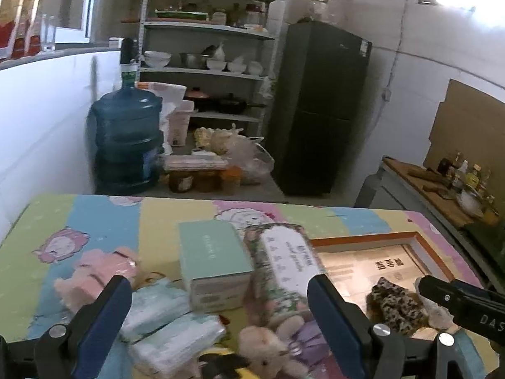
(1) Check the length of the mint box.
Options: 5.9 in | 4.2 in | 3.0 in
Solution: 4.2 in
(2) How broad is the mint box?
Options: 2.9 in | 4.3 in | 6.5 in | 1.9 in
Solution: 2.9 in
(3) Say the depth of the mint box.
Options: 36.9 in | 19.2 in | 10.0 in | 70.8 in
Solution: 10.0 in
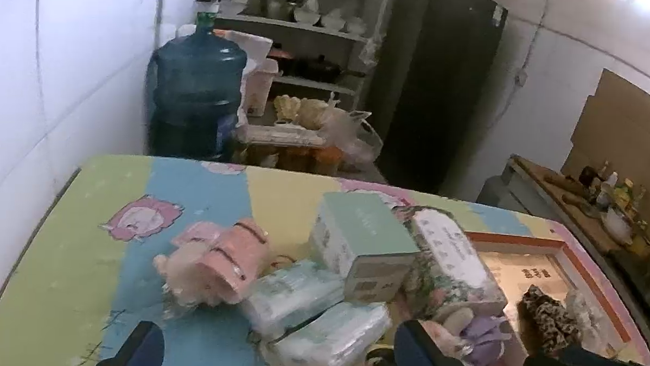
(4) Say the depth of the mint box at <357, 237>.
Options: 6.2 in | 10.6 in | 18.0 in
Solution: 10.6 in
